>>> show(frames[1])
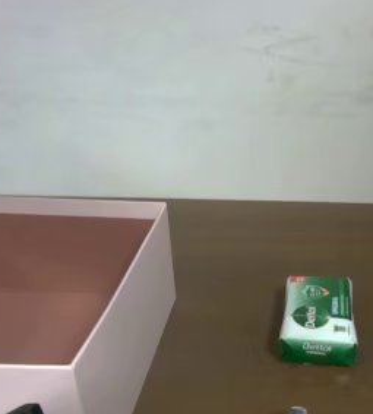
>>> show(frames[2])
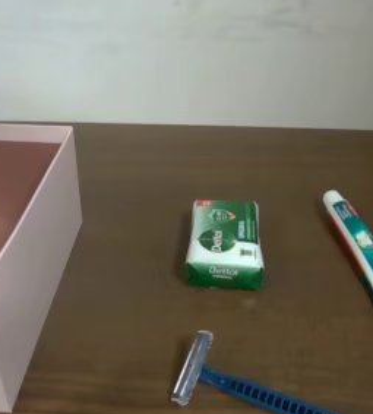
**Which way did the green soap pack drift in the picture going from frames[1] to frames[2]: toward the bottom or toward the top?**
toward the top

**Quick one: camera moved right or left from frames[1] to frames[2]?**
right

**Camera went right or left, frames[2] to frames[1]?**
left

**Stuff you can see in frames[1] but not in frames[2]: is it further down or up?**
up

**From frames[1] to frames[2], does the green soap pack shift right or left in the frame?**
left

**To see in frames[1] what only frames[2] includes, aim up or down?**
down

